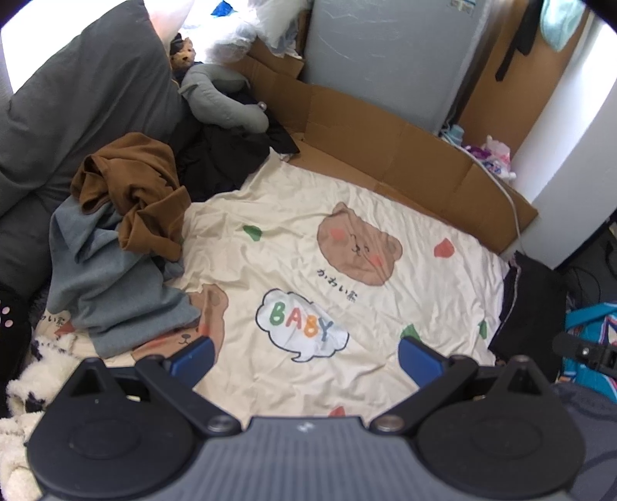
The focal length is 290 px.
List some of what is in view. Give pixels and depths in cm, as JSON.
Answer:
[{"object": "neck pillow", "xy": [219, 104], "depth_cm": 60.6}, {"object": "brown garment", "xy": [135, 193], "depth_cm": 42.2}]

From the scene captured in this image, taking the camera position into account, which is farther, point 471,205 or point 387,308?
point 471,205

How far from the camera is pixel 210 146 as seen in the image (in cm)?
63.8

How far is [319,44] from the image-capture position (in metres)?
0.626

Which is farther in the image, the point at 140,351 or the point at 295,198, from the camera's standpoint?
the point at 295,198

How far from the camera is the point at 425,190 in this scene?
2.514ft

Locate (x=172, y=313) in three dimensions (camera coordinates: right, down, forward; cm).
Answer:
(-25.1, 8.0, 49.5)

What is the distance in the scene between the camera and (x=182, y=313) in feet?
1.628

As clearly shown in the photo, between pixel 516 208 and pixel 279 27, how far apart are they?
2.654 ft

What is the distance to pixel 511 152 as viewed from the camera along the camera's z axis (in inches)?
30.27

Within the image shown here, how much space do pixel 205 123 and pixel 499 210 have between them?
0.833 metres

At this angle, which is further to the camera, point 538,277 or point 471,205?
point 471,205

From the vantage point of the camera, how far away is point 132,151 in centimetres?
46.4

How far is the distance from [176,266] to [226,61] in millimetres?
666

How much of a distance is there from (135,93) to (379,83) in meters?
0.631

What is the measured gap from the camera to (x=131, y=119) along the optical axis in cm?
51.4

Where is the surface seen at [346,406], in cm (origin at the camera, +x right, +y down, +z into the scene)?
(7.2, 23.9, 45.9)

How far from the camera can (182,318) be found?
1.605 feet
